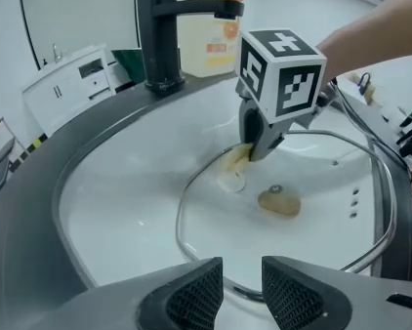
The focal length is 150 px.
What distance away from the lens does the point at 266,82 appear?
125mm

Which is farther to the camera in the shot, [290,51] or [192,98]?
[192,98]

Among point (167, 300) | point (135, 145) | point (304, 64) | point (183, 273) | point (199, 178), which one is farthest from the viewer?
point (199, 178)

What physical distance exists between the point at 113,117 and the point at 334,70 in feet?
0.972

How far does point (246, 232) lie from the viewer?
20.0 centimetres

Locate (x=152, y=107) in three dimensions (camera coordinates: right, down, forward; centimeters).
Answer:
(-7.5, -8.1, 20.5)

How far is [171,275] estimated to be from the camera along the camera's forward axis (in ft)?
0.235

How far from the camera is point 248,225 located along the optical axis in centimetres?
21.1

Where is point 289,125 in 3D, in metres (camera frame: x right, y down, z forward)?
(0.107, -0.056, 0.174)

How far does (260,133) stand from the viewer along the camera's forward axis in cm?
21.7

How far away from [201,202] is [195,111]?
161 mm

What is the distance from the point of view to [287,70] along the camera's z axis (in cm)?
10.8

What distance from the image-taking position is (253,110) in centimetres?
22.2

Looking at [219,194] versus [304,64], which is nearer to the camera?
[304,64]

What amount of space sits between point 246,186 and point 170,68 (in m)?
0.241

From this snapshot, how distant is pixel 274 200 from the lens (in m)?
0.208

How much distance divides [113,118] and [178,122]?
0.099 m

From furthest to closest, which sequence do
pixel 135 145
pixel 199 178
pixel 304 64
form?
pixel 199 178
pixel 135 145
pixel 304 64

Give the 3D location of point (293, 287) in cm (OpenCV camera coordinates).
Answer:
(4.5, 6.7, 5.4)

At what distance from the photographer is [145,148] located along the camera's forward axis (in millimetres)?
222

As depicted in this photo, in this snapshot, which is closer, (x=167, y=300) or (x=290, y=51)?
(x=167, y=300)

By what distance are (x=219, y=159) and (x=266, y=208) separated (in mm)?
152

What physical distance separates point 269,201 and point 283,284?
6.36 inches
